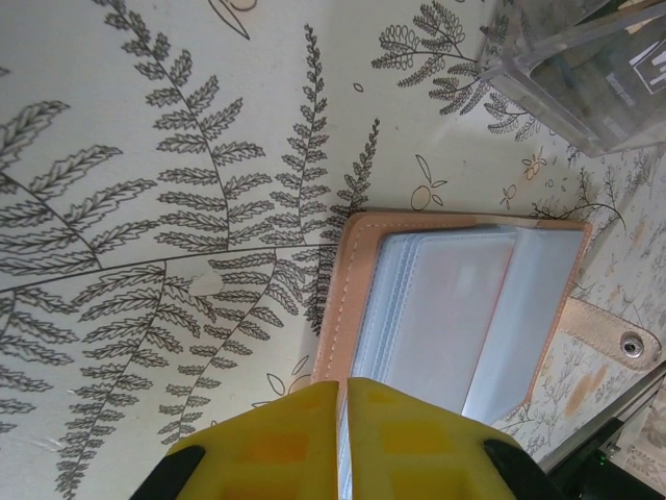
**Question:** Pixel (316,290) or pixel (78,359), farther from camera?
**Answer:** Pixel (316,290), it's more distant.

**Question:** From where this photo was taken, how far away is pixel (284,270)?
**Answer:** I'd estimate 10.1 centimeters.

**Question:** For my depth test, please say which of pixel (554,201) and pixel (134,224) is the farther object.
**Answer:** That would be pixel (554,201).

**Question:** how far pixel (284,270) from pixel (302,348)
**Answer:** I get 2.6 centimeters.

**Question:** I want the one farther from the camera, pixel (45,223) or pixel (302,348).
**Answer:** It would be pixel (302,348).

